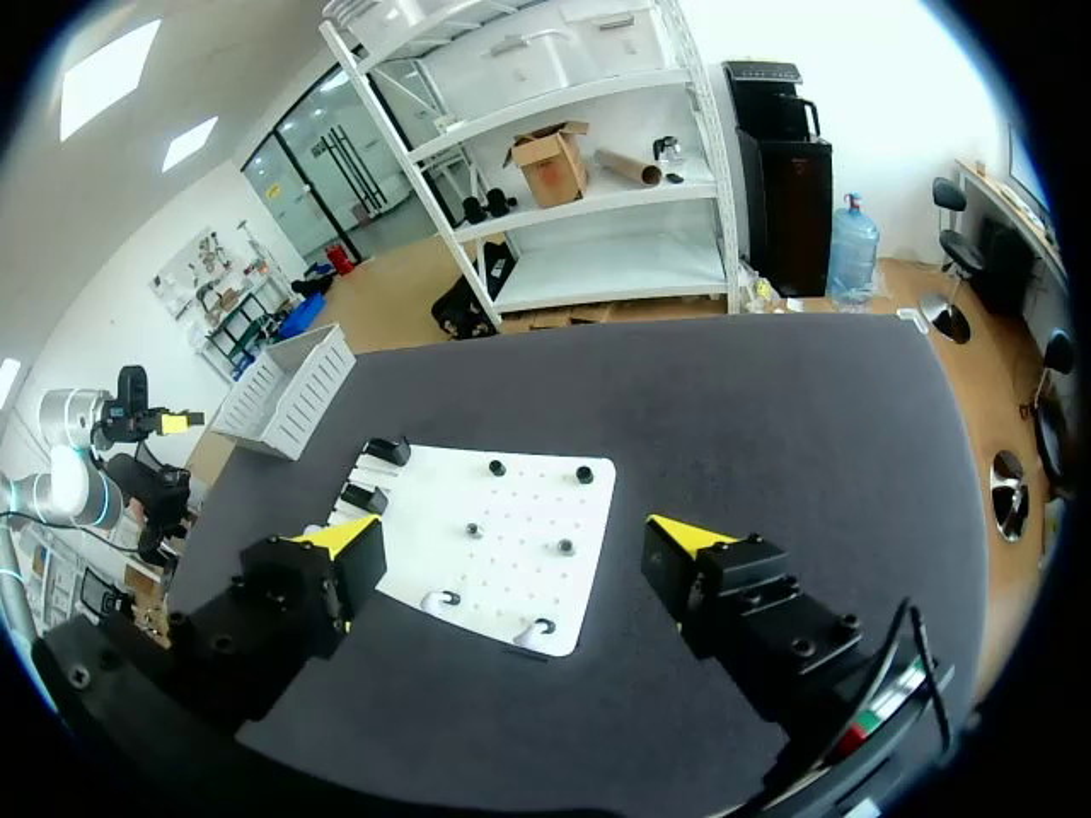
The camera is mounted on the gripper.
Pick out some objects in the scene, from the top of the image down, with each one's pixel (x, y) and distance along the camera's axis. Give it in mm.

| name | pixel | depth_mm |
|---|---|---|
| cardboard box | [553, 167] | 1056 |
| cardboard tube | [646, 174] | 1043 |
| white metal shelf | [607, 190] | 1124 |
| white metal shelf | [619, 266] | 1524 |
| white plastic basket | [295, 368] | 688 |
| black plastic clip | [398, 454] | 356 |
| black plastic clip | [370, 501] | 310 |
| white pegboard | [505, 547] | 269 |
| white hook | [435, 604] | 226 |
| white hook | [532, 638] | 214 |

